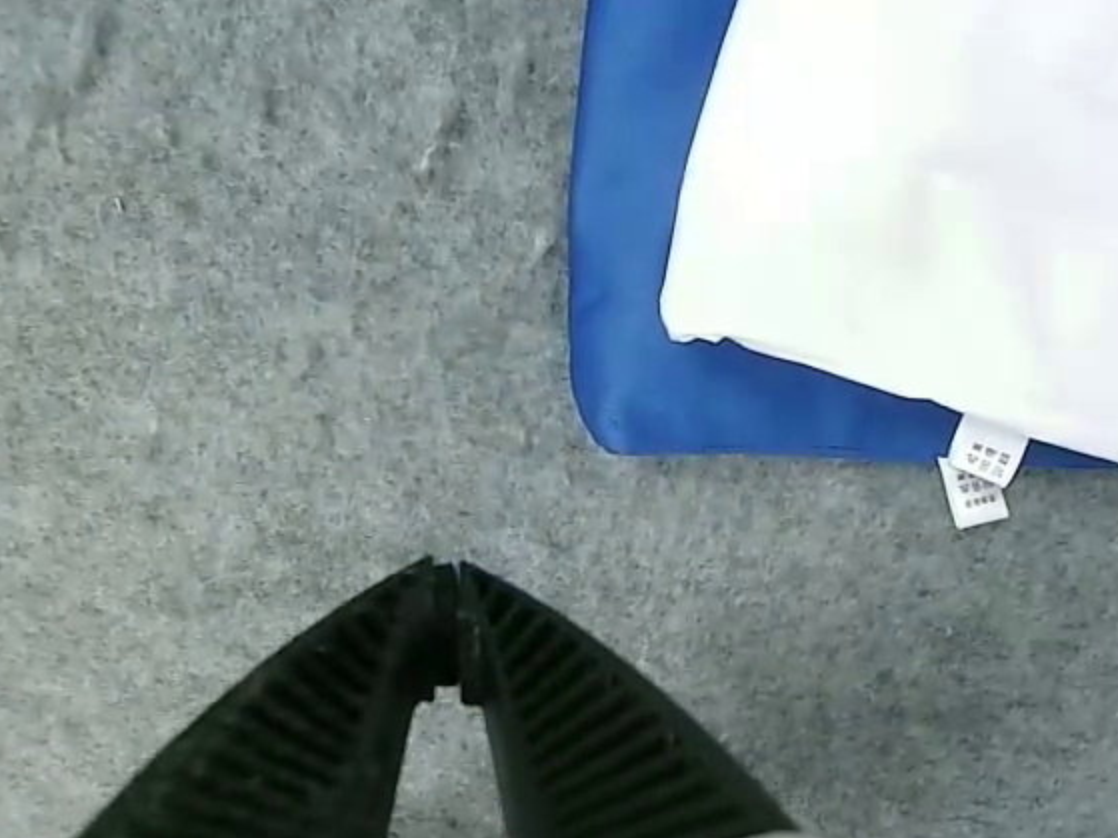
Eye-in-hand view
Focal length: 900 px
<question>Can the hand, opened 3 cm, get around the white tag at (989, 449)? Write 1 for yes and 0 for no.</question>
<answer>1</answer>
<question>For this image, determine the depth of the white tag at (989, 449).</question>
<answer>The white tag at (989, 449) sits about 20 cm away.</answer>
